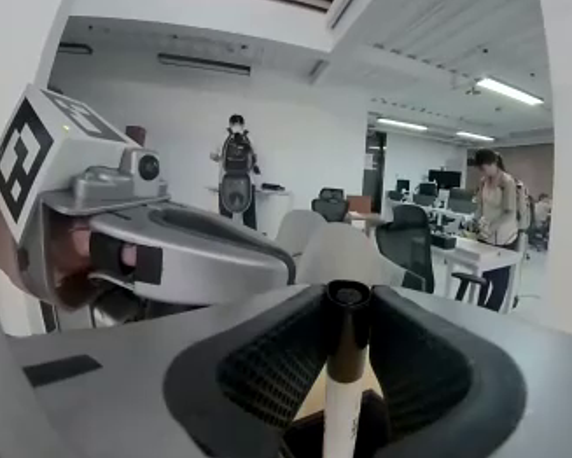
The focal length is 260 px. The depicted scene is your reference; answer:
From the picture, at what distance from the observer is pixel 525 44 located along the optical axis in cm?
158.4

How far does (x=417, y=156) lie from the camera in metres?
4.513

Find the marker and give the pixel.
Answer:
[340, 401]

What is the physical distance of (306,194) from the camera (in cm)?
408.1

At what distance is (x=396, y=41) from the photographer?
2.299 metres

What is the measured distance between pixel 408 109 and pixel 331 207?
8.296 ft

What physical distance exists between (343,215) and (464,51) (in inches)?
104.15

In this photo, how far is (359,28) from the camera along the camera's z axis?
1.868 m

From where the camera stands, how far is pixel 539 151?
3.545 m

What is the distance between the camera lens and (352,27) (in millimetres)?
1875

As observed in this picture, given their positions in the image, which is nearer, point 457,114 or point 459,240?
point 459,240

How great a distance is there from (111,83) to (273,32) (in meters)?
2.611

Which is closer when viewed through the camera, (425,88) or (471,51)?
(471,51)

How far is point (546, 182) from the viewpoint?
3526mm

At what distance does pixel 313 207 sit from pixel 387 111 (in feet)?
7.662

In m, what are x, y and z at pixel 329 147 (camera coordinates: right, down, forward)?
(0.665, -1.270, 3.978)

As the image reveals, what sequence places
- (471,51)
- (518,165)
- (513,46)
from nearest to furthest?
(513,46)
(471,51)
(518,165)

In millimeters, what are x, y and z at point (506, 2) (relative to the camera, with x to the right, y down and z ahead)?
(1768, -1822, 1154)
